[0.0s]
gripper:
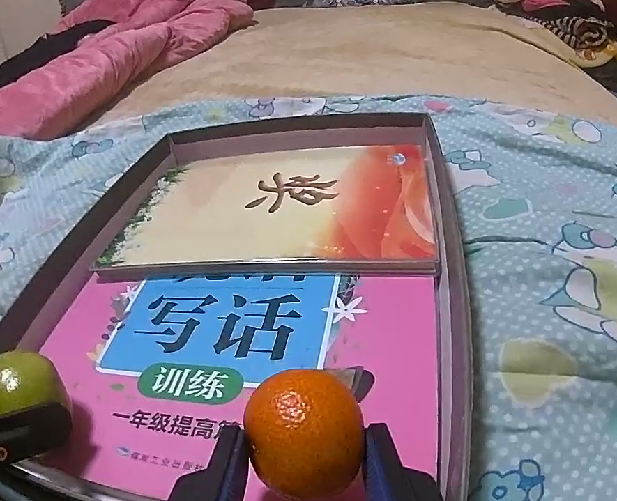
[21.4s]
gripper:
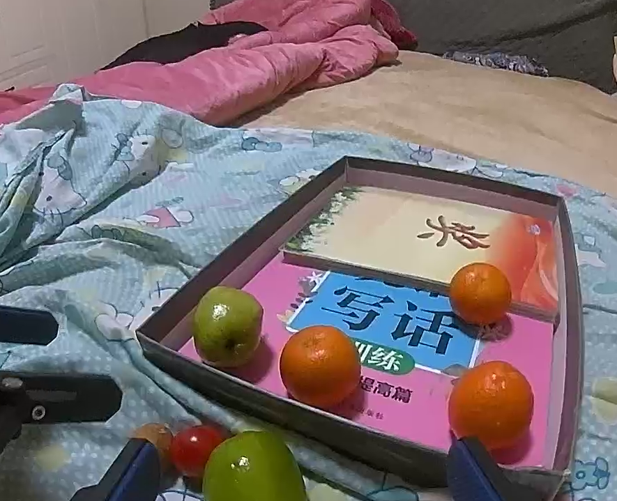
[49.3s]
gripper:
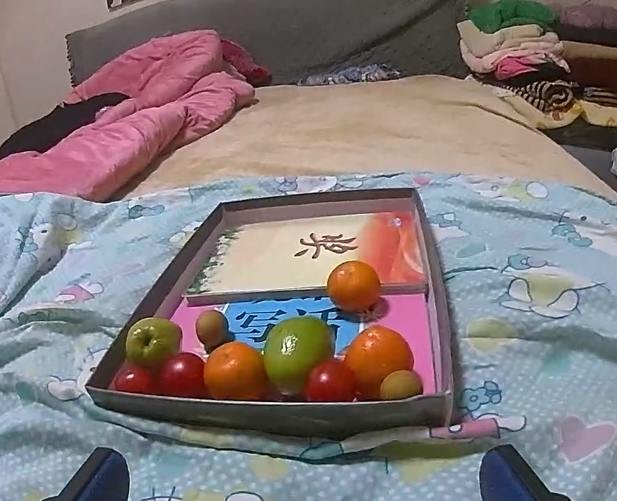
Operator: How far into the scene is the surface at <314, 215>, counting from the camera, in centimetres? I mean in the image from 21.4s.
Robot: About 36.8 centimetres
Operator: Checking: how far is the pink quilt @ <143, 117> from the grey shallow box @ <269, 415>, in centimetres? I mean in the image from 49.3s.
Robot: About 89.0 centimetres
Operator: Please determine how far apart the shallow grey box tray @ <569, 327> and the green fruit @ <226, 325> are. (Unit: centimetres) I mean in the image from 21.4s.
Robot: About 19.7 centimetres
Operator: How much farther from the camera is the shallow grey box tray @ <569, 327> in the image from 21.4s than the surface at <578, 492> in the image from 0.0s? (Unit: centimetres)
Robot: 10.4 centimetres
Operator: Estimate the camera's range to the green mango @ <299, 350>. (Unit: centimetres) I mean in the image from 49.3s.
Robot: About 23.5 centimetres
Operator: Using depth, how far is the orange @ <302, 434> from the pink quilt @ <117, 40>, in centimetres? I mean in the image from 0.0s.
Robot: About 89.4 centimetres
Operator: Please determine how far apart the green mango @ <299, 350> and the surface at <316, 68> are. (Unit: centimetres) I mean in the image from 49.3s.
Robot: About 195.8 centimetres
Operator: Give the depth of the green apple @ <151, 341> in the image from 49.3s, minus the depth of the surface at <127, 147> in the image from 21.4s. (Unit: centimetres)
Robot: -23.1 centimetres
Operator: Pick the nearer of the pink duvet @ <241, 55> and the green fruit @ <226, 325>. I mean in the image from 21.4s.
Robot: The green fruit
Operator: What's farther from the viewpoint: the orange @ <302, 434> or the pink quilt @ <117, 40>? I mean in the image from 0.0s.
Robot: The pink quilt
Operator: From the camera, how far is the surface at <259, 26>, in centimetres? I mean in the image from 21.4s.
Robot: About 144.6 centimetres
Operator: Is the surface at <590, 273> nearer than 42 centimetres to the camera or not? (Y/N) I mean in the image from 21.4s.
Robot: Y
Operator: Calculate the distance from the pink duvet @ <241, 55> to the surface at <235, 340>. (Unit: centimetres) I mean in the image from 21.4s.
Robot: About 78.1 centimetres
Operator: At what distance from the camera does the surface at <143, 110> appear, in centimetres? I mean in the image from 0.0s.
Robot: About 56.9 centimetres
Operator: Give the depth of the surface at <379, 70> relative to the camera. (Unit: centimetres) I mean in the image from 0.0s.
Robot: About 57.6 centimetres
